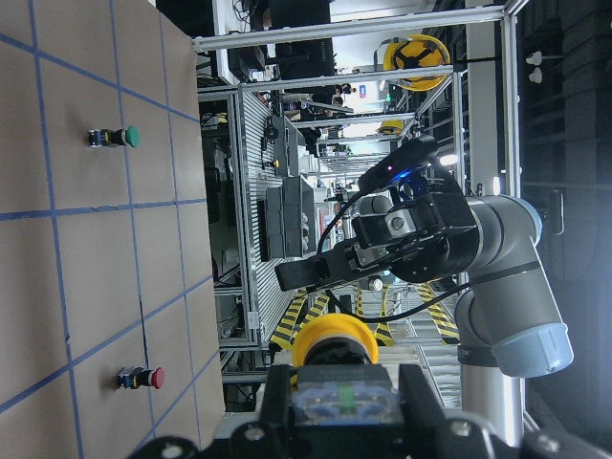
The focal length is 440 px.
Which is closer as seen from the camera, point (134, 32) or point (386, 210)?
point (386, 210)

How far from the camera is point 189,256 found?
122.8 centimetres

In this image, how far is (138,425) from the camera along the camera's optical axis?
35.70 inches

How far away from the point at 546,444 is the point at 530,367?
0.39m

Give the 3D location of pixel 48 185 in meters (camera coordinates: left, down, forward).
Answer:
(0.398, -0.066, 0.670)

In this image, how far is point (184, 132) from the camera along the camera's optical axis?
4.031 ft

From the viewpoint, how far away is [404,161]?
0.39 meters

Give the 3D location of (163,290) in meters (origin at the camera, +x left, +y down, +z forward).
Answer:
(0.349, 0.147, 1.057)

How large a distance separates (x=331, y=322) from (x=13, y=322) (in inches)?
22.20

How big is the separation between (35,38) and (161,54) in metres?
0.47

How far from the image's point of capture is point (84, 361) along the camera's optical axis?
2.427 ft

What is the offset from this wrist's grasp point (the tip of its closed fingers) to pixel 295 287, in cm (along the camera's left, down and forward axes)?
(2.5, -0.9, 21.5)

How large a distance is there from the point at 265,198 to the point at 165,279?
1030 millimetres

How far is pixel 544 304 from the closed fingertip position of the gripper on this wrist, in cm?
36.9

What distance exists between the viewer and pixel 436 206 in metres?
0.36

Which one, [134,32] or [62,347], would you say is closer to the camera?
[62,347]

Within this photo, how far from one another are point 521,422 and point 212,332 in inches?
40.01

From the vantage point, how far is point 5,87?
1.944 feet

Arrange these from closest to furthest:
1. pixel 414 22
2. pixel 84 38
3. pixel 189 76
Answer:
pixel 84 38 → pixel 414 22 → pixel 189 76

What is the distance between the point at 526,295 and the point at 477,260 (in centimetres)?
6.8

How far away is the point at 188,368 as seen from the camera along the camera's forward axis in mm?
1182

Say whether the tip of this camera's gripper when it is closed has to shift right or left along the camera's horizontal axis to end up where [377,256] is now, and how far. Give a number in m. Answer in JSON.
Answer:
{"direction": "right", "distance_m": 0.041}

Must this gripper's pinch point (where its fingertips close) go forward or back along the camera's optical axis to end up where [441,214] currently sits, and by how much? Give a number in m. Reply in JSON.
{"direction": "forward", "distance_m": 0.197}

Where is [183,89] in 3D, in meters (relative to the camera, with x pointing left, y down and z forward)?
(0.355, -0.389, 1.236)

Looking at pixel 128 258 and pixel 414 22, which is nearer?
pixel 128 258

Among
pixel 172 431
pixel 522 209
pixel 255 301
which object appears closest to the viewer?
pixel 522 209

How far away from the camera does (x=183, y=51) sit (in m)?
1.25
